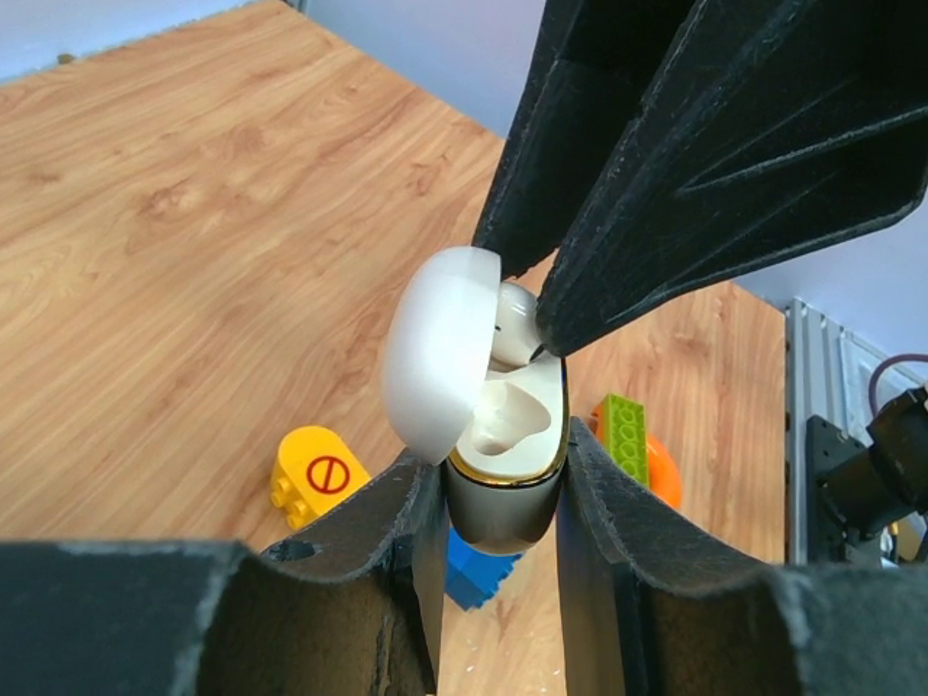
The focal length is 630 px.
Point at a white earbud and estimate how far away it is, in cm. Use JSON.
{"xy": [514, 321], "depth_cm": 12.3}
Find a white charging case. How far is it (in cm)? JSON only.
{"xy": [505, 508], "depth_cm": 10.7}
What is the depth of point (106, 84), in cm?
51.3
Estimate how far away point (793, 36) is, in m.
0.10
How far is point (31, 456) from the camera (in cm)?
32.1
